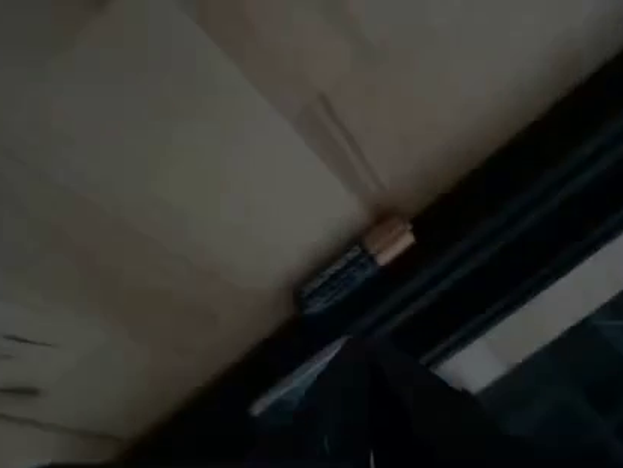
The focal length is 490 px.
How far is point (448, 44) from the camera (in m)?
0.14
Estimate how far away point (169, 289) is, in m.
0.16
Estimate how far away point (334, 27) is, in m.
0.12
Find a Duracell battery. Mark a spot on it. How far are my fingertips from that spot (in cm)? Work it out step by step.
Where the fingertips would meet: pixel (367, 358), depth: about 10.9 cm
Duracell battery: pixel (385, 242), depth: about 17.3 cm
Ahead = object depth - fingertip depth = 17.3 - 10.9 = 6.4 cm
Right of the fingertips: about 1.2 cm
Down from the fingertips: about -3.0 cm
Distance = sqrt(ahead^2 + right^2 + down^2) = sqrt(6.4^2 + 1.2^2 + (-3.0)^2) = 7.2 cm
